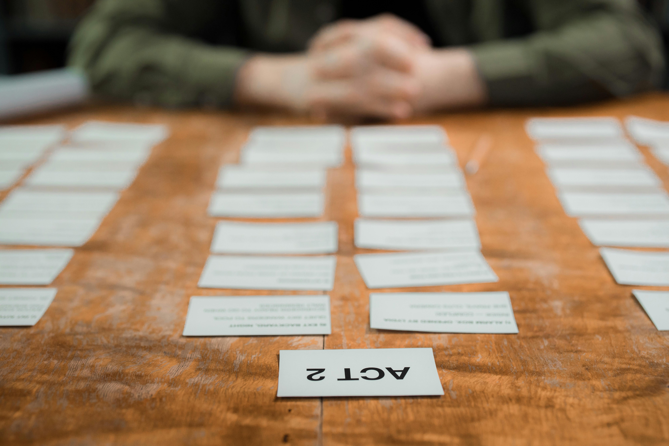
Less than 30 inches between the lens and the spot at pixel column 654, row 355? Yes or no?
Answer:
Yes
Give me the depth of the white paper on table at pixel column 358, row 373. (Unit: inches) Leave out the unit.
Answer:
20.0
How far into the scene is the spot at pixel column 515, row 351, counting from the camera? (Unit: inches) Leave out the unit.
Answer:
20.7
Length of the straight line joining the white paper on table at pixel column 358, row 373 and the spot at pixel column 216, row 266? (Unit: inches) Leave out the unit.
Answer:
7.7
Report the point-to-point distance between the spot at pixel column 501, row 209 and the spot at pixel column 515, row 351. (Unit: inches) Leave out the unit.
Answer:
9.2
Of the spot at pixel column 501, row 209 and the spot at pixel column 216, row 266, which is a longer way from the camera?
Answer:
spot at pixel column 501, row 209
